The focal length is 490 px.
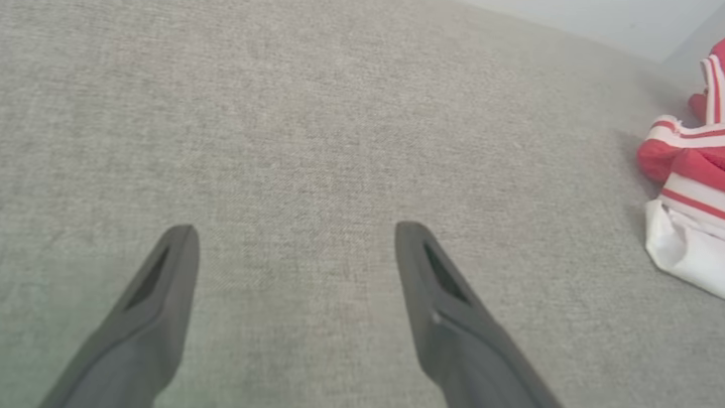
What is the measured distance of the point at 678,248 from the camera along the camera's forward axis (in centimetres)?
25.0

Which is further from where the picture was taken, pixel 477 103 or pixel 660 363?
pixel 477 103

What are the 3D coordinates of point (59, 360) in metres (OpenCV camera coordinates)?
(-0.081, 0.042, 0.124)

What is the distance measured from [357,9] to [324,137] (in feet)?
0.399

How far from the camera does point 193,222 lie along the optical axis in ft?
0.537

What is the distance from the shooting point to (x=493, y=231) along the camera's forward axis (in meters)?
0.217

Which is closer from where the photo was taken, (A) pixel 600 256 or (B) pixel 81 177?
(B) pixel 81 177

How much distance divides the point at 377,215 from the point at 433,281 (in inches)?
4.23

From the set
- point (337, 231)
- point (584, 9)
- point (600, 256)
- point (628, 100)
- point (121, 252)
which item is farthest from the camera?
point (584, 9)

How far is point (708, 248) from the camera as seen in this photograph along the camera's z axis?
0.250 meters

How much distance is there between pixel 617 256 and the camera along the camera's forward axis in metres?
0.241

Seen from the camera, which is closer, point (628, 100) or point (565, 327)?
point (565, 327)

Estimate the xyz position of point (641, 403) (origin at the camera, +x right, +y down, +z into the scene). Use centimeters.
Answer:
(10.5, 7.6, 19.8)

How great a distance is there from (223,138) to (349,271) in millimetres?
72

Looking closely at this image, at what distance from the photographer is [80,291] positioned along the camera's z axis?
0.136 meters

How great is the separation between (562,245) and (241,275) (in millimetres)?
146

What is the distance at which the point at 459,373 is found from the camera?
77mm

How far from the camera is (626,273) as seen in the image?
0.237 metres

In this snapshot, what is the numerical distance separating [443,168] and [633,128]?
17.6cm

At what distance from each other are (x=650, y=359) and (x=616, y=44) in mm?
639

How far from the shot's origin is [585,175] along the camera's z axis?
0.271 m

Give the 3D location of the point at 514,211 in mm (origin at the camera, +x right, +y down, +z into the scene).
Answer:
(68, 3, 231)

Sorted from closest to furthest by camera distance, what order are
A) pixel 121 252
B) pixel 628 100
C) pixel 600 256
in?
pixel 121 252 → pixel 600 256 → pixel 628 100
